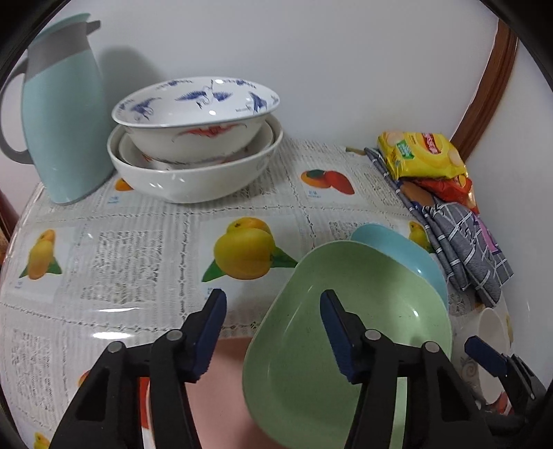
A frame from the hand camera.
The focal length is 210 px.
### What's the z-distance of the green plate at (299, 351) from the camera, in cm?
12.1cm

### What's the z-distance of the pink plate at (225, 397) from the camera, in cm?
11.7cm

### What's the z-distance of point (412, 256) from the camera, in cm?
21.3cm

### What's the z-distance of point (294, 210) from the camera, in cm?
23.5cm

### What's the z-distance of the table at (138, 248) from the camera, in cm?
17.1cm

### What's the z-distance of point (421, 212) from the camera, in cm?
28.2cm

